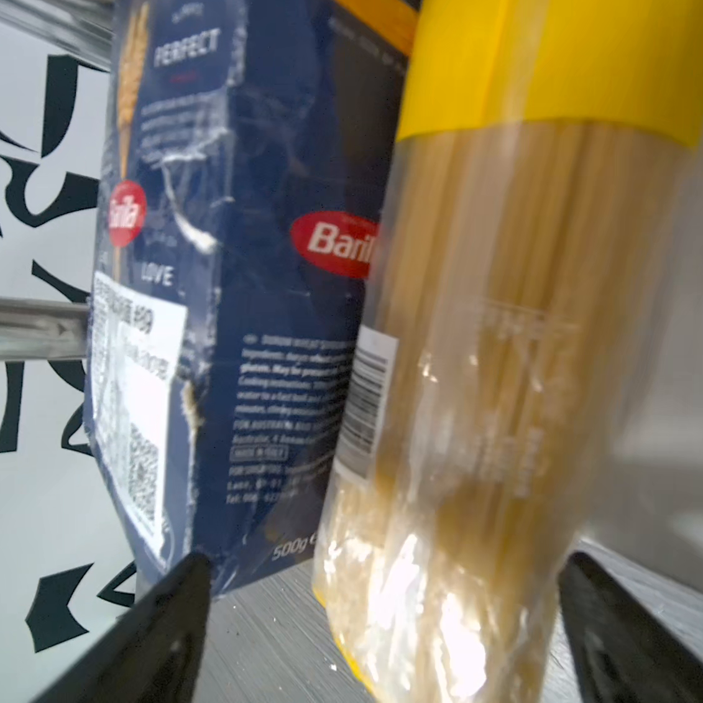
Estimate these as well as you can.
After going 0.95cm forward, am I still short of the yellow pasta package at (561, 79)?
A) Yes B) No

A) Yes

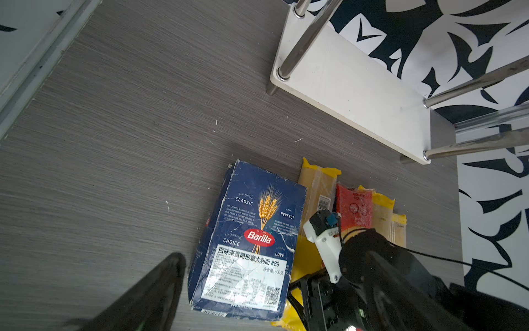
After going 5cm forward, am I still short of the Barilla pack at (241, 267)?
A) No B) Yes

B) Yes

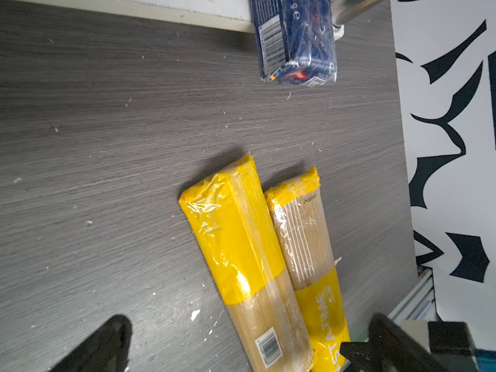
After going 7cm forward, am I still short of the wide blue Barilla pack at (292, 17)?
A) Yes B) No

A) Yes

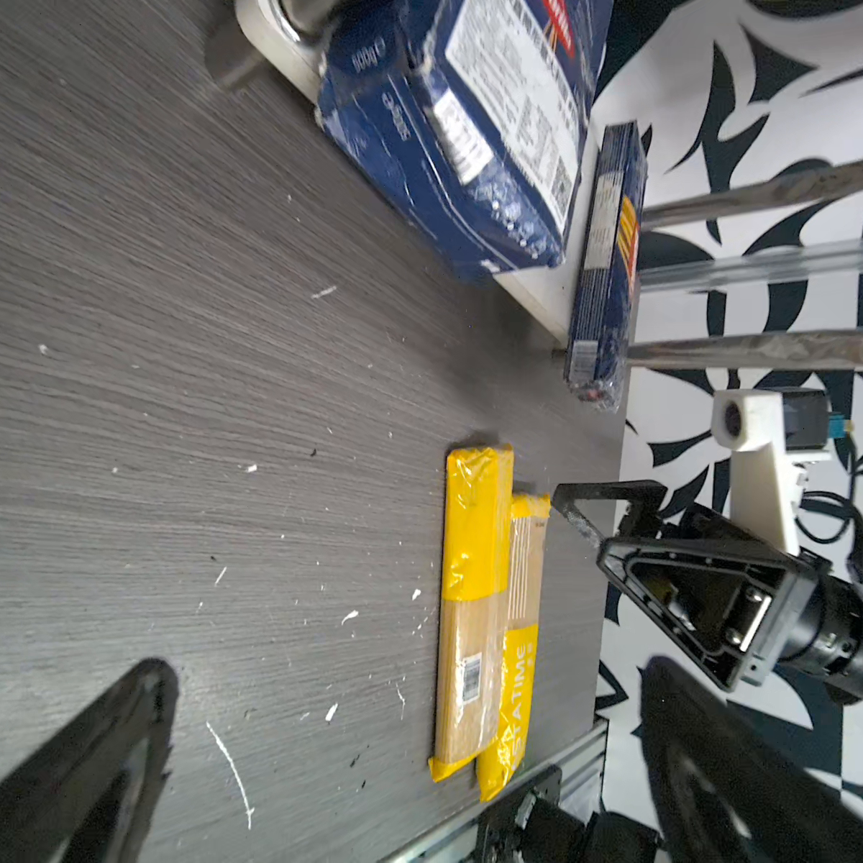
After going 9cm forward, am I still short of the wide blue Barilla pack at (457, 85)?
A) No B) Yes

B) Yes

